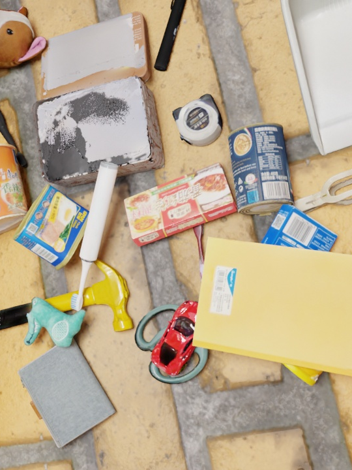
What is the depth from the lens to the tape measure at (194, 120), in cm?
87.8
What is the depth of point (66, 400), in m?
0.869
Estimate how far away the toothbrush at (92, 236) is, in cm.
85.7
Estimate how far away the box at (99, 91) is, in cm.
91.8
